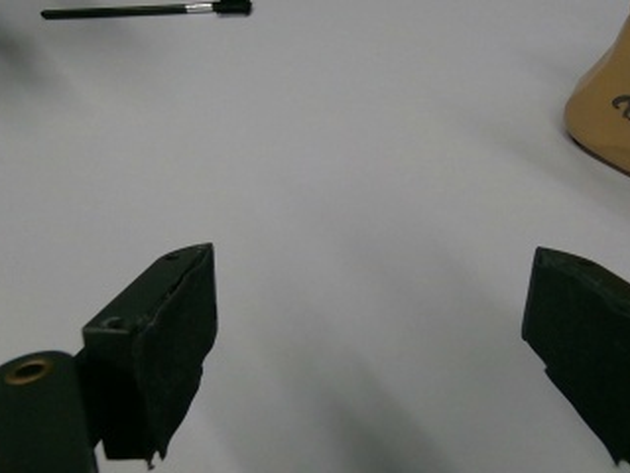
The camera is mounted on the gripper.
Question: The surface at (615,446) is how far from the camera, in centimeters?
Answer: ~7.1 cm

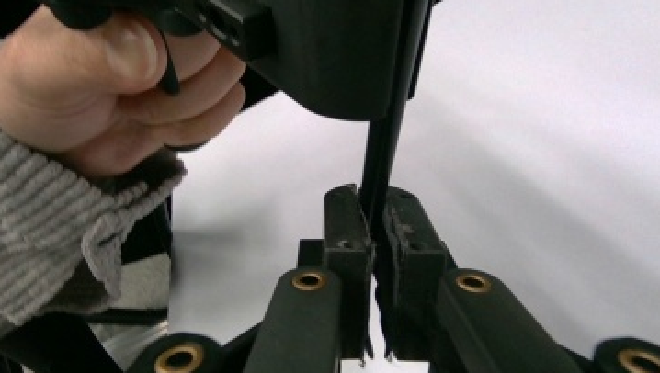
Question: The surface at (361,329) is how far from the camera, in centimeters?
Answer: ~8.2 cm

